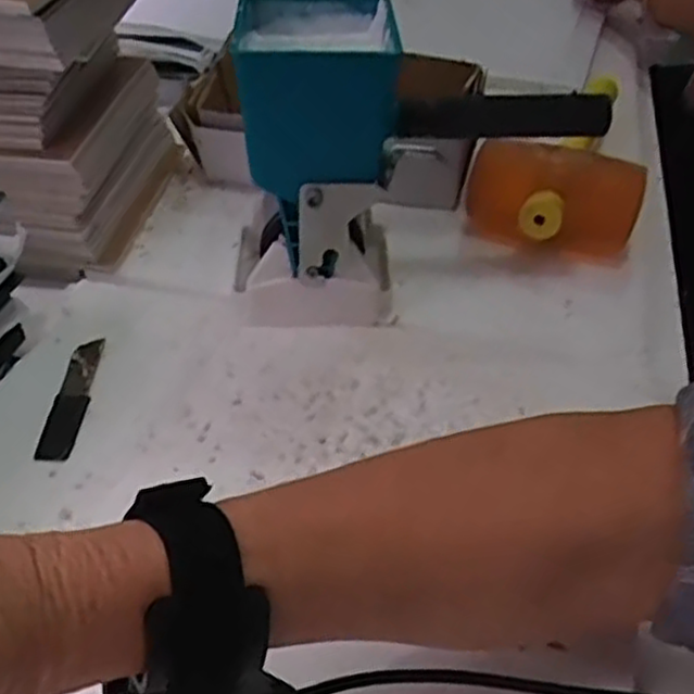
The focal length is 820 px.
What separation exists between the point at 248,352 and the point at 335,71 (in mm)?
184

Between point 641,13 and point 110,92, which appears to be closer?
point 110,92

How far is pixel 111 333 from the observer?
537mm

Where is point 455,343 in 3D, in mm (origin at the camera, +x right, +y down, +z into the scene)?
(71, -2, 544)

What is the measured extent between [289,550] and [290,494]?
26 millimetres

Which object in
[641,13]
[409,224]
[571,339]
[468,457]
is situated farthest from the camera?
[641,13]

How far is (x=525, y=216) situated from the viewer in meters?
0.60

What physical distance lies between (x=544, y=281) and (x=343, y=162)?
20.2cm

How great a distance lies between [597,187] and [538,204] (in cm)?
4.2

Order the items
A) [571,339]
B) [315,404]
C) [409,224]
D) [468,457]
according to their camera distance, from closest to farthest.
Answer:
[468,457], [315,404], [571,339], [409,224]

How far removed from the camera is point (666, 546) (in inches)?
11.43

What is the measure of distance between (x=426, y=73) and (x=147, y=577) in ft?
2.14

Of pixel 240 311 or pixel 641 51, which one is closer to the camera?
pixel 240 311

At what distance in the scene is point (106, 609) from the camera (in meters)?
0.21

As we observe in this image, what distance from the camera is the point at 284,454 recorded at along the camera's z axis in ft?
1.48

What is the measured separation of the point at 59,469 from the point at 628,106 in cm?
66.6

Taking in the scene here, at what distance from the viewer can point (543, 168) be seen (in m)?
0.60

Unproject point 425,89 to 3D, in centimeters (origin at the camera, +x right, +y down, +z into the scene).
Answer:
(7.3, -24.3, 78.8)

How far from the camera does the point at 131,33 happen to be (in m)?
0.89

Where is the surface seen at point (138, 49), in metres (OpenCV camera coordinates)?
(-0.219, -0.312, 0.859)

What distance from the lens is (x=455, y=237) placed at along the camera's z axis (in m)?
0.65

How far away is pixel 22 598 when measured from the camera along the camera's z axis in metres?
0.20
